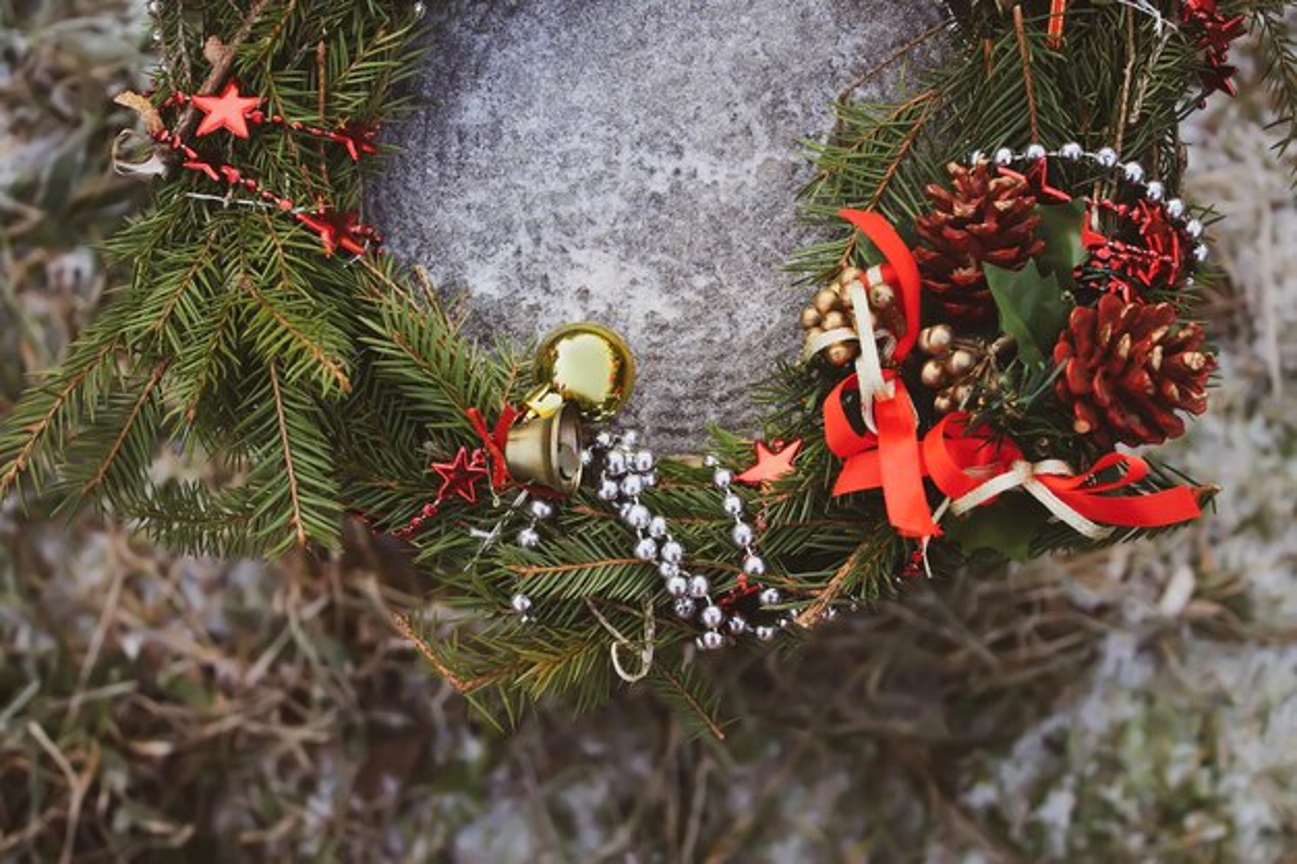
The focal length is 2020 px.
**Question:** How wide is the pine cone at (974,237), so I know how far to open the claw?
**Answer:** 1.9 inches

